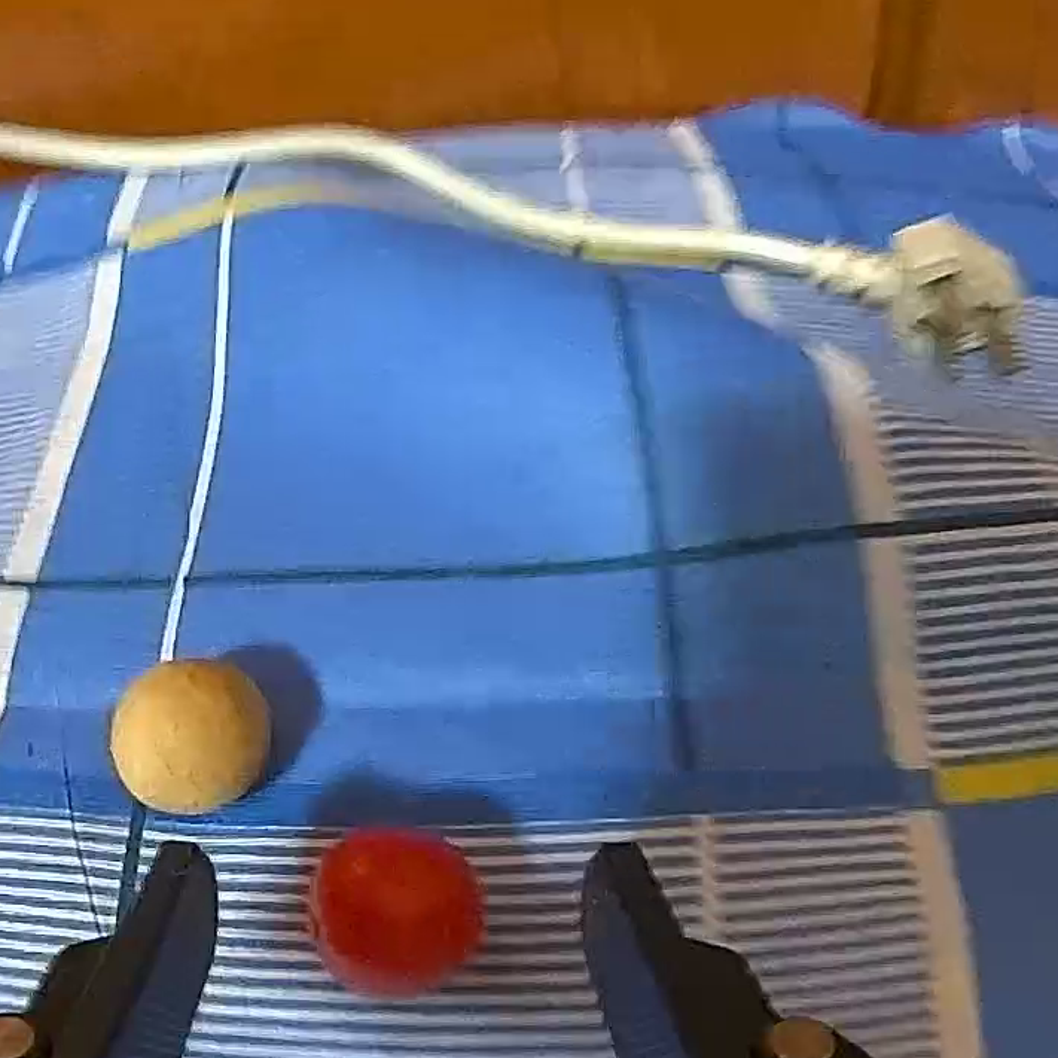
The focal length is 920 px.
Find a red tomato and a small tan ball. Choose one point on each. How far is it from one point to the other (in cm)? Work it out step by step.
Red tomato: at (396, 899), depth: about 11.7 cm
Small tan ball: at (189, 725), depth: about 13.6 cm
Difference across the image: about 3.8 cm
Depth difference = 13.6 - 11.7 = 1.9 cm
Distance = sqrt(difference across the image^2 + depth difference^2) = sqrt(3.8^2 + 1.9^2) = 4.2 cm
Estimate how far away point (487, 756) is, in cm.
14.8
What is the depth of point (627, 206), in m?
0.221
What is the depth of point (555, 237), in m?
0.210
